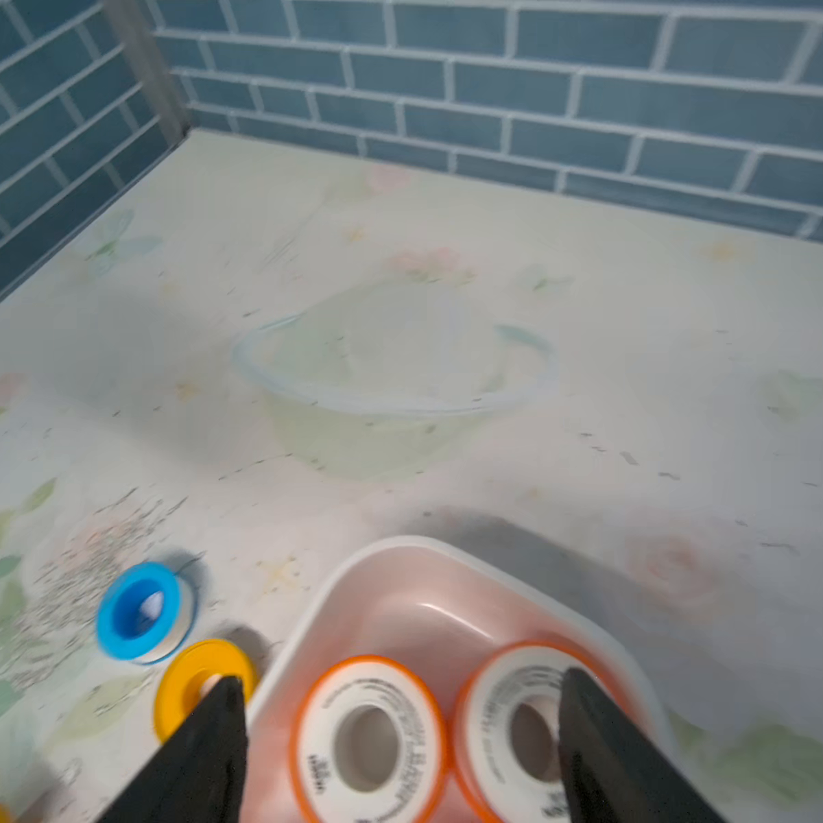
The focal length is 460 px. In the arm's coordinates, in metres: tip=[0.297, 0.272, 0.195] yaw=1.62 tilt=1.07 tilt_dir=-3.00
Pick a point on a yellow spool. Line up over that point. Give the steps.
Yellow spool: at (212, 658)
Going straight down, the gripper lands at: (437, 730)
Gap right in the picture ≈ -0.132 m
Gap up in the picture ≈ 0.035 m
Picture right, in the arm's axes = (cos(yaw), sin(yaw)) = (cos(1.62), sin(1.62)) = (-0.049, 0.999)
Picture up, in the arm's axes = (-sin(yaw), cos(yaw)) = (-0.999, -0.049)
Move = gap right × picture right + gap up × picture up = -0.132 × (-0.049, 0.999) + 0.035 × (-0.999, -0.049) = (-0.028, -0.134) m
New position = tip + move = (0.297, 0.272) + (-0.028, -0.134) = (0.269, 0.138) m
Distance to move = √((-0.028)² + (-0.134)²) = 0.137 m
Already lined up (within 0.02 m)? 0.137 ≥ 0.02, so no
